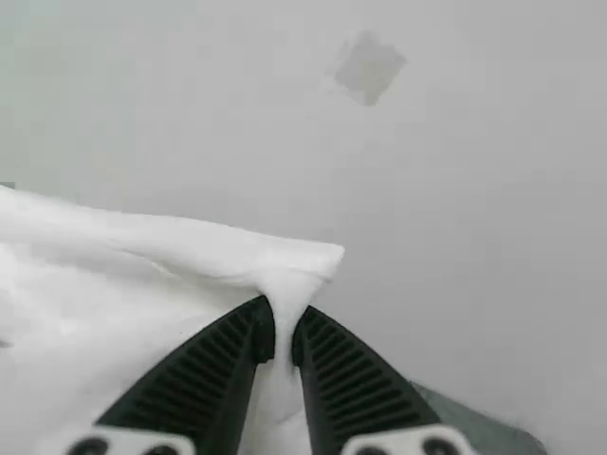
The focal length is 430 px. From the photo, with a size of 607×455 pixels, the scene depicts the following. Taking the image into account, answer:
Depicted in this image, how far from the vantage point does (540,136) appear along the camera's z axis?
0.48 meters

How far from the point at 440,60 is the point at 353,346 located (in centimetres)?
43.2

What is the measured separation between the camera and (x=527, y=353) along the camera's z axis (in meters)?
0.63

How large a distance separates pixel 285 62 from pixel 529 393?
601 millimetres

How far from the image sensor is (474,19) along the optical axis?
1.436 ft

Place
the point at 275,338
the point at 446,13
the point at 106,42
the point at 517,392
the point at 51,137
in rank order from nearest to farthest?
1. the point at 275,338
2. the point at 446,13
3. the point at 106,42
4. the point at 51,137
5. the point at 517,392

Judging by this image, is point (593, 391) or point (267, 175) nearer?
point (267, 175)

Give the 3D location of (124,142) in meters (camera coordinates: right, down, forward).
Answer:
(-0.250, -0.113, 0.569)

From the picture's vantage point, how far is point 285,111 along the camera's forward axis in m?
0.52

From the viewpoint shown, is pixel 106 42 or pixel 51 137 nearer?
pixel 106 42

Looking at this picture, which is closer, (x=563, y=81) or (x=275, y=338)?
(x=275, y=338)

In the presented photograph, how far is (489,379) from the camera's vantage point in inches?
26.02

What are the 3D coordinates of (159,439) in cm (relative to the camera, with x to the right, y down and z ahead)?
(-2.5, 3.5, 7.1)

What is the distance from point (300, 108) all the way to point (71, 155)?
331 millimetres

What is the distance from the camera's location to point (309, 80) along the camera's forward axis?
49.3 centimetres

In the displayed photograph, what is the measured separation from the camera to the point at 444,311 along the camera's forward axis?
61.4cm

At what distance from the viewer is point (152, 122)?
1.805 feet

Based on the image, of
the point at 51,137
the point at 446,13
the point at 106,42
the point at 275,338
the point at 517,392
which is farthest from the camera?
the point at 517,392

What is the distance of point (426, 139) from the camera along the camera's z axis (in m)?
0.50

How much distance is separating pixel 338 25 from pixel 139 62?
0.793 ft

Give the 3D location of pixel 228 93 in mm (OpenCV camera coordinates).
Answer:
(-102, -162, 516)

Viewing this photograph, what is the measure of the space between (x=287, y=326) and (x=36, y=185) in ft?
1.97

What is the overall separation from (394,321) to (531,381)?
9.07 inches
